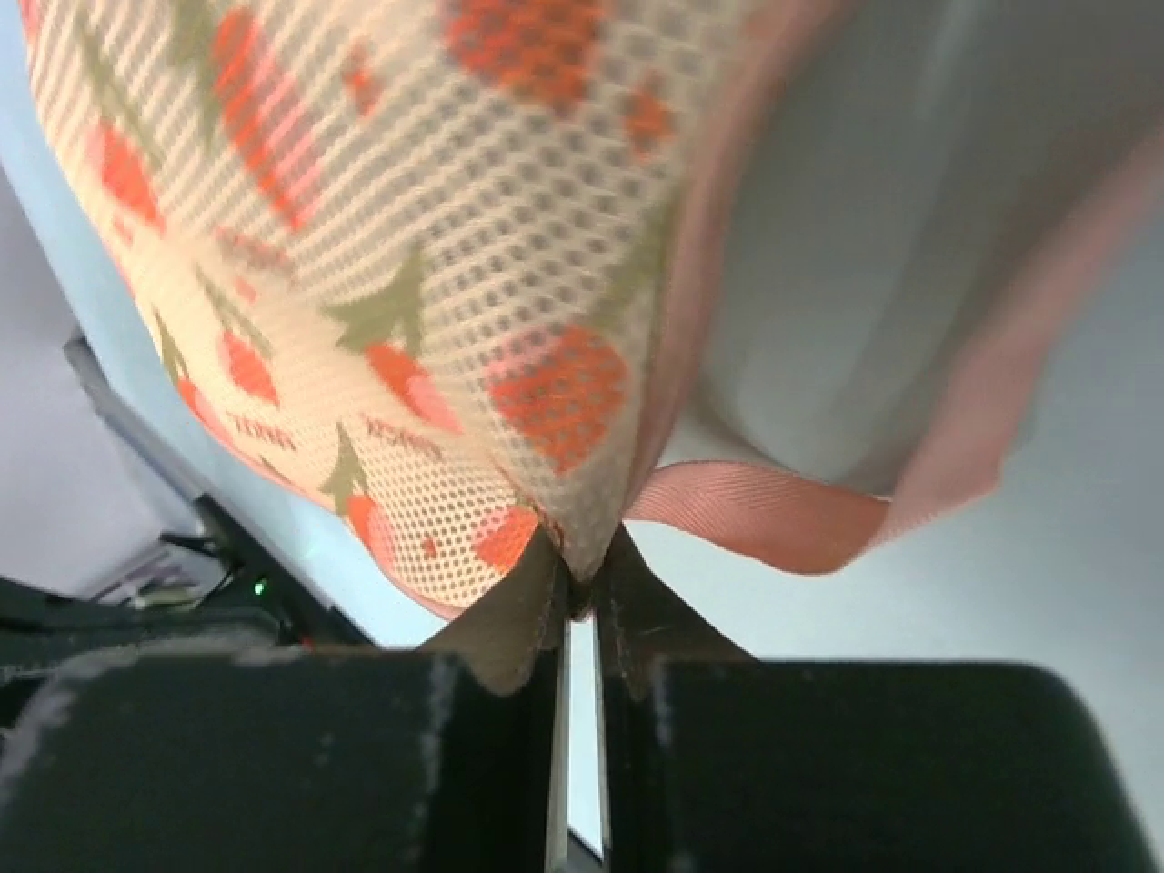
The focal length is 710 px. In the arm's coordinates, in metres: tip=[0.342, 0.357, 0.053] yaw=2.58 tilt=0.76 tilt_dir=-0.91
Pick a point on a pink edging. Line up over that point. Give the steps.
Pink edging: at (764, 519)
Where the gripper would land: (670, 455)
Error right in the image ≈ 0.025 m
Error up in the image ≈ -0.004 m
Image right, in the arm's axes = (cos(yaw), sin(yaw)) = (cos(2.58), sin(2.58)) = (-0.846, 0.533)
Image up, in the arm's axes = (-sin(yaw), cos(yaw)) = (-0.533, -0.846)
Move = error right · image right + error up · image up = 0.025 · (-0.846, 0.533) + (-0.004) · (-0.533, -0.846) = (-0.019, 0.017) m
New position = tip + move = (0.342, 0.357) + (-0.019, 0.017) = (0.323, 0.374) m
Length of the move = √((-0.019)² + 0.017²) = 0.025 m
Lined up before the move (within 0.02 m)? 0.025 ≥ 0.02, so no
